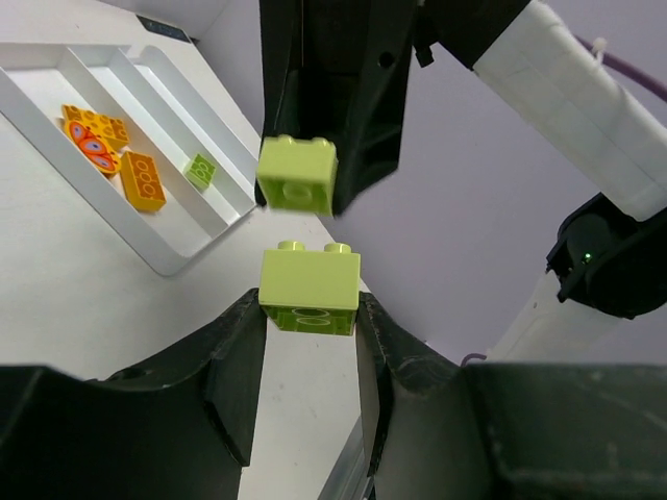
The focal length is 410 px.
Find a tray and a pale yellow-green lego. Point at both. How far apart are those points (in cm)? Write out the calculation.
Tray: pixel (156, 254), depth ~ 40.3 cm
Pale yellow-green lego: pixel (310, 288), depth ~ 12.9 cm
Difference in the image plane ~ 16.2 cm
Depth difference = 40.3 - 12.9 = 27.4 cm
Total distance = sqrt(difference in the image plane**2 + depth difference**2) = sqrt(16.2**2 + 27.4**2) = 31.8 cm
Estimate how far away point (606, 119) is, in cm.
28.2
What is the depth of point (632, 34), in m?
0.550
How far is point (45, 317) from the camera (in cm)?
31.2
